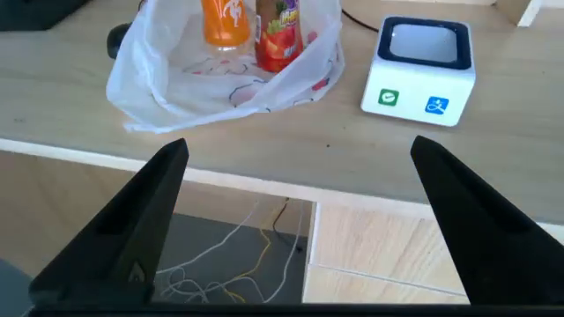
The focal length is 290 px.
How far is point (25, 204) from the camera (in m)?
0.780
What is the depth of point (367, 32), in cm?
48.5
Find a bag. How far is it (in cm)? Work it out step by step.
Location: (176, 70)
Endpoints: (114, 66), (344, 66)
Span in the image = 344 - 114 = 230 px
True span ≈ 27.4 cm
Depth = focal length × true span / span in the image = 290 × 27.4 / 230 = 34.5 cm
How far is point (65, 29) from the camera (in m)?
0.530
